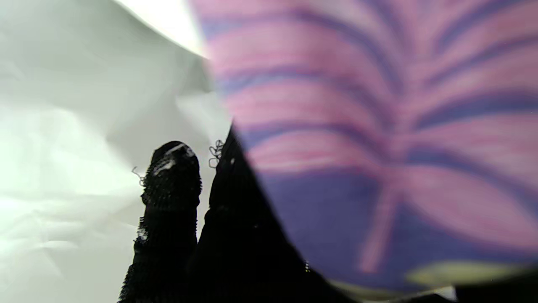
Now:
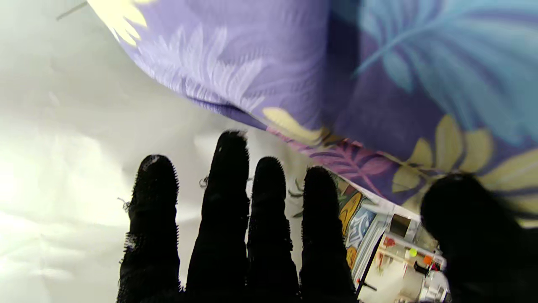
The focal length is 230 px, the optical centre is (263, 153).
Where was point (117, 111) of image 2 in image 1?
[89, 78]
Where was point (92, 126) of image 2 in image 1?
[64, 97]
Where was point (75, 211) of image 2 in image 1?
[64, 185]
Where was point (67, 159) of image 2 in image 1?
[45, 135]
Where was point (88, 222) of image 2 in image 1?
[80, 195]
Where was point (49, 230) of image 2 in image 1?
[42, 206]
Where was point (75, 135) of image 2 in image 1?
[47, 108]
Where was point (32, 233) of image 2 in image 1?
[25, 210]
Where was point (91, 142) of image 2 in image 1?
[66, 115]
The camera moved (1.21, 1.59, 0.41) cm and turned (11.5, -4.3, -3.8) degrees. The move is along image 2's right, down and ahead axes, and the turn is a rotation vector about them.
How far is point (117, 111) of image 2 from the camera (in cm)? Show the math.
Same point in image 1: (89, 78)
Lens distortion: small
Without the rotation = (89, 78) rotated by (-11.5, 4.3, 3.8) degrees = (125, 119)
Parallax in x = 125 - 117 = 8 px, too small to triangulate
Depth by eye: about 49.7 cm
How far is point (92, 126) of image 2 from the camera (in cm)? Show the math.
Same point in image 1: (64, 97)
Lens distortion: small
Without the rotation = (64, 97) rotated by (-11.5, 4.3, 3.8) degrees = (100, 135)
Parallax in y = 135 - 126 = 9 px, too small to triangulate
Depth by eye: about 46.8 cm
